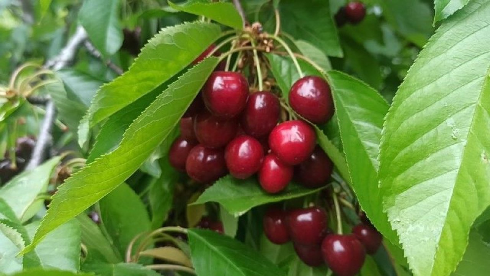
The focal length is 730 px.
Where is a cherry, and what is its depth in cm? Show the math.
Pixel: (225, 94)
Edges: (218, 115), (232, 71)
Size in the image = √((232 - 218)² + (115 - 71)²) = 46 px
True size ≈ 2.2 cm
Depth = focal length · true size / size in the image = 730 · 2.2 / 46 = 34.9 cm
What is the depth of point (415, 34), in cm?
54.6
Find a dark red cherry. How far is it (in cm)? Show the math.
Pixel: (312, 99)
Edges: (298, 79), (327, 120)
Size in the image = √((327 - 298)² + (120 - 79)²) = 50 px
True size ≈ 2.4 cm
Depth = focal length · true size / size in the image = 730 · 2.4 / 50 = 35.0 cm
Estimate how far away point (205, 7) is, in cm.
35.1
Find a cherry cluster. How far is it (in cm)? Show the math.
Pixel: (321, 239)
Edges: (263, 219), (375, 252)
Size in the image = √((375 - 263)² + (252 - 219)²) = 117 px
True size ≈ 5.9 cm
Depth = focal length · true size / size in the image = 730 · 5.9 / 117 = 36.8 cm
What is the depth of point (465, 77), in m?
0.299
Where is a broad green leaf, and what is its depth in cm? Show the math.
Pixel: (125, 153)
Edges: (24, 251), (216, 61)
Size in the image = √((216 - 24)² + (251 - 61)²) = 270 px
True size ≈ 11.6 cm
Depth = focal length · true size / size in the image = 730 · 11.6 / 270 = 31.4 cm
